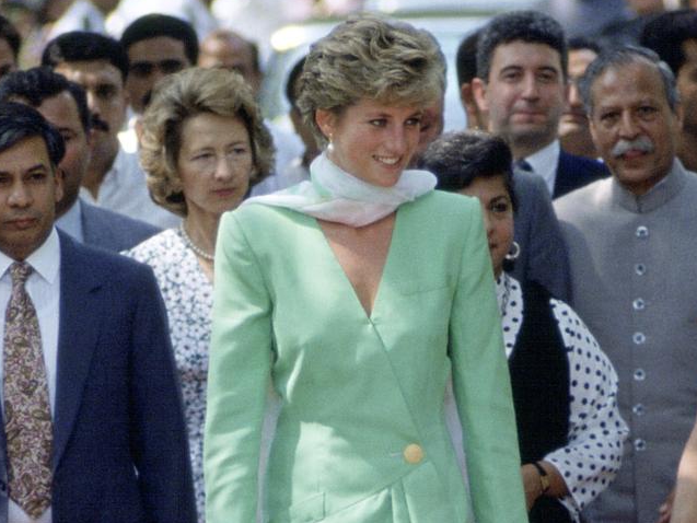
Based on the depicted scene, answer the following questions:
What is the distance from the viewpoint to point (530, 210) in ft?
46.8

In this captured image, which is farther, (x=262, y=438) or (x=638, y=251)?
(x=638, y=251)

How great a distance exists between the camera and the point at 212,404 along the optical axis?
10443 millimetres

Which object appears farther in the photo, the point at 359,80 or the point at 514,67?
the point at 514,67

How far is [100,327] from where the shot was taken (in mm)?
12062

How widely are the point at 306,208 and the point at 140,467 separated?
1629 mm

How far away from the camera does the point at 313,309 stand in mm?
10467

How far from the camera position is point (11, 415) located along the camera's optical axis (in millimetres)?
11873

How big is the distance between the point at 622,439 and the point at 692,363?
4.63 feet

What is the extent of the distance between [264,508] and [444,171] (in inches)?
109

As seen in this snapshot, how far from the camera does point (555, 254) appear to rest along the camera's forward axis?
14292 mm

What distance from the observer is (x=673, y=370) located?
14134 millimetres

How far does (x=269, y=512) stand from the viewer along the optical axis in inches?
414

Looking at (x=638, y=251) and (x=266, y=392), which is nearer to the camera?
(x=266, y=392)

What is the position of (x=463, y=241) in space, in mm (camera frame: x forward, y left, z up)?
(10755, -267, 47)

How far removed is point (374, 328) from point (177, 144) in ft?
11.9

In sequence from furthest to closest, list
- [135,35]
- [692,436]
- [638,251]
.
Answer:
[135,35] → [638,251] → [692,436]

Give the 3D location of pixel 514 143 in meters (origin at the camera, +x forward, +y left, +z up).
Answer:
(16.61, -0.60, 0.42)

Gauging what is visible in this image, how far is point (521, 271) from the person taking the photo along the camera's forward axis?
14.1m

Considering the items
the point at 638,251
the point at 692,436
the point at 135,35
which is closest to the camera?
the point at 692,436

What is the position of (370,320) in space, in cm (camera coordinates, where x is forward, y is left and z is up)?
(1045, -5, -13)

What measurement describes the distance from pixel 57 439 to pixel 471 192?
1.80 metres

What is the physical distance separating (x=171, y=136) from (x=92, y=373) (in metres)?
2.12
